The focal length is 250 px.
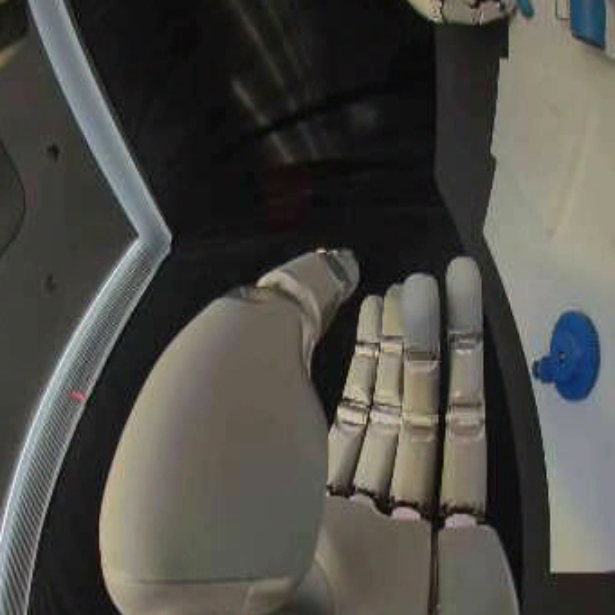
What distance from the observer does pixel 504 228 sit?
0.273 m

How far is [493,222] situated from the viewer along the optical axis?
308mm

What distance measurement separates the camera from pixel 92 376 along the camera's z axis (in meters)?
1.069

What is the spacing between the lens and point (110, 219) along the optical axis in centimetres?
125.0

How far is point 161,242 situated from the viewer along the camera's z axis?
60.99 inches

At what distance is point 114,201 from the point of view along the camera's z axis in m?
1.263
